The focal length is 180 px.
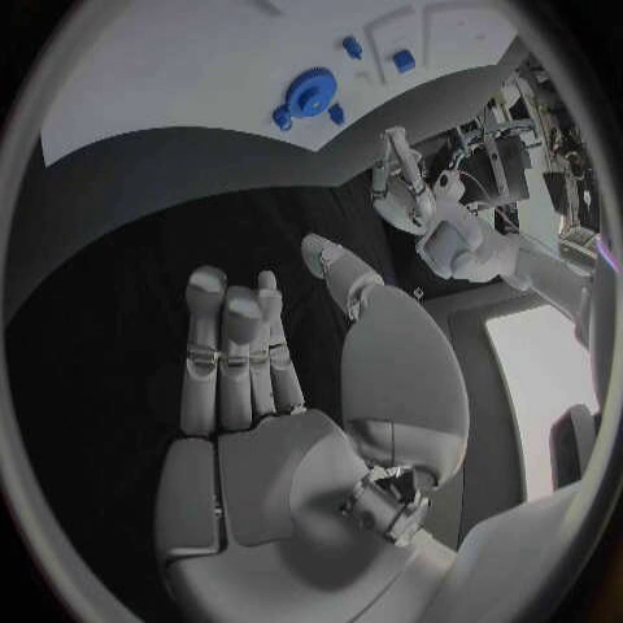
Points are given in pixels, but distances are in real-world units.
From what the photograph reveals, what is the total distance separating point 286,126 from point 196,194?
17.3cm

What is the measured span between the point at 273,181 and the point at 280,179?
0.088 feet

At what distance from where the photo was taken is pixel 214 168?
20.2 cm

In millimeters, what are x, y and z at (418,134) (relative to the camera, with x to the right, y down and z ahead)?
(356, -449, 378)

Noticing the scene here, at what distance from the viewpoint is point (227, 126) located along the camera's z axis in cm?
14.0

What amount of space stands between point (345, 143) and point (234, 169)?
26.8 centimetres

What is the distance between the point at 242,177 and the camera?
0.900 feet

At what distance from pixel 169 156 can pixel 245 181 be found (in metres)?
0.19

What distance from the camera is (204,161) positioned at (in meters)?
0.17

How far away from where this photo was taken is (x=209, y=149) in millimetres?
162

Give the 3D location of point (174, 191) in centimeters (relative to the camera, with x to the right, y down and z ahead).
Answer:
(-18.8, -13.7, 18.6)

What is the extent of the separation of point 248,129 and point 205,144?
0.176 ft

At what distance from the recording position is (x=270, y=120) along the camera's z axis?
165 mm

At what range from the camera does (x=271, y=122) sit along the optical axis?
0.562 feet

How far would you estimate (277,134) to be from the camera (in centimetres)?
20.0

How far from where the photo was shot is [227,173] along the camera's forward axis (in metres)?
0.24

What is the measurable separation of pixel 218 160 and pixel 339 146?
0.932 ft

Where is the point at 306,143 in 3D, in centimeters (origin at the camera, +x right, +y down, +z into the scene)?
(0.1, -24.2, 26.1)
